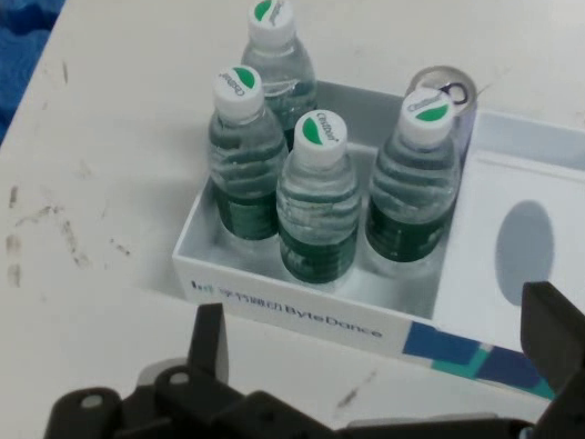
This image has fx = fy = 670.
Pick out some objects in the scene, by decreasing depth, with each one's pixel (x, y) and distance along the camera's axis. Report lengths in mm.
- metal beverage can: [463, 91]; 486 mm
- clear plastic water bottle: [248, 153]; 458 mm
- clear plastic water bottle: [415, 177]; 441 mm
- clear plastic water bottle: [319, 193]; 430 mm

